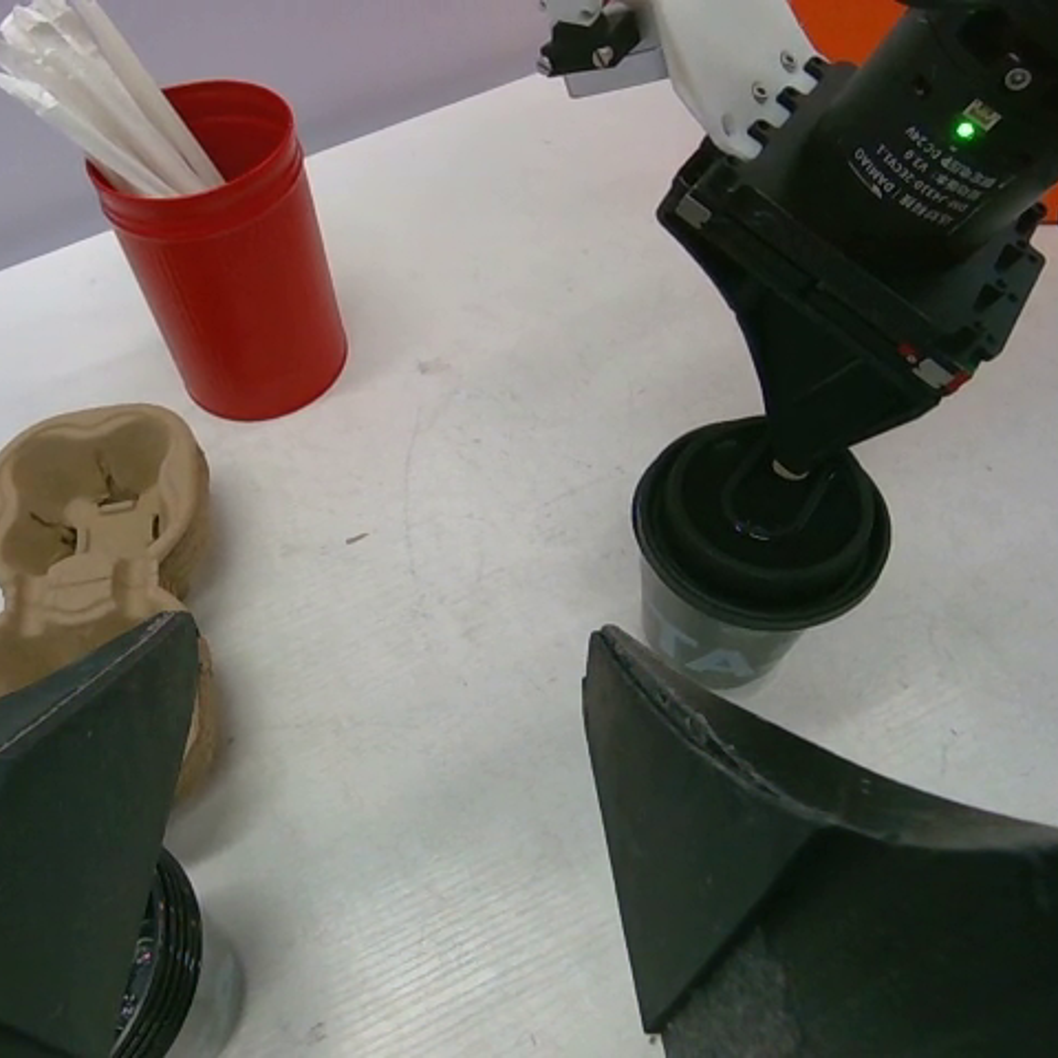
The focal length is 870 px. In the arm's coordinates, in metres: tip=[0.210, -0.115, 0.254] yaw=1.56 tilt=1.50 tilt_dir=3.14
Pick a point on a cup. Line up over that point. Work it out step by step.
Cup: at (228, 258)
Spot straight below the gripper: (472, 931)
Offset right in the image: about -0.107 m
Offset up in the image: about 0.289 m
Image right, in the arm's axes = (cos(yaw), sin(yaw)) = (cos(1.56), sin(1.56)) = (0.011, 1.000)
Image up, in the arm's axes = (-sin(yaw), cos(yaw)) = (-1.000, 0.011)
Move = offset right * image right + offset up * image up = -0.107 * (0.011, 1.000) + 0.289 * (-1.000, 0.011) = (-0.290, -0.104) m
Target = tip + move = (0.210, -0.115) + (-0.290, -0.104) = (-0.080, -0.219) m
Length of the move = sqrt((-0.290)^2 + (-0.104)^2) = 0.308 m
Lined up before the move (within 0.02 m)? 0.308 >= 0.02, so no
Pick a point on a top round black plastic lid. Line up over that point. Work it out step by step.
Top round black plastic lid: at (761, 549)
Spot straight below the gripper: (472, 931)
Offset right in the image: about 0.112 m
Offset up in the image: about 0.104 m
Image right, in the arm's axes = (cos(yaw), sin(yaw)) = (cos(1.56), sin(1.56)) = (0.011, 1.000)
Image up, in the arm's axes = (-sin(yaw), cos(yaw)) = (-1.000, 0.011)
Move = offset right * image right + offset up * image up = 0.112 * (0.011, 1.000) + 0.104 * (-1.000, 0.011) = (-0.103, 0.113) m
Target = tip + move = (0.210, -0.115) + (-0.103, 0.113) = (0.107, -0.002) m
Length of the move = sqrt((-0.103)^2 + 0.113^2) = 0.153 m
Lined up before the move (within 0.02 m)? 0.153 >= 0.02, so no
